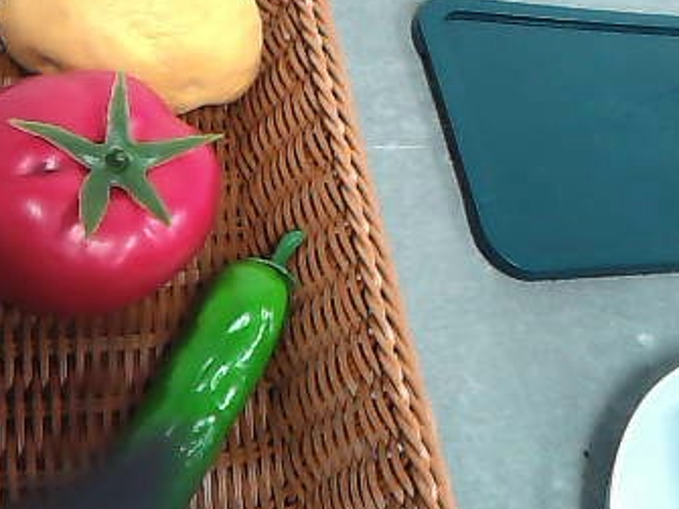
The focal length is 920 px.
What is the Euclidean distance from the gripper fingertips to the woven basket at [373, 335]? approx 18.4 centimeters
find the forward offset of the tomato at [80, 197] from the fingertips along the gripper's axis Something like 15.0 centimeters.
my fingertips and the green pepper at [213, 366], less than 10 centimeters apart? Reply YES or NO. NO
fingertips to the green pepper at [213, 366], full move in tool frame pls You'd move 7.6 centimeters left, 7.9 centimeters down and 15.7 centimeters forward.
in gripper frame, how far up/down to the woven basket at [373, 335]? In gripper coordinates, the vertical correction needed to align with the woven basket at [373, 335] is 7.3 centimeters down.
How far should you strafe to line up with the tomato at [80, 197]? It's 10.8 centimeters left.
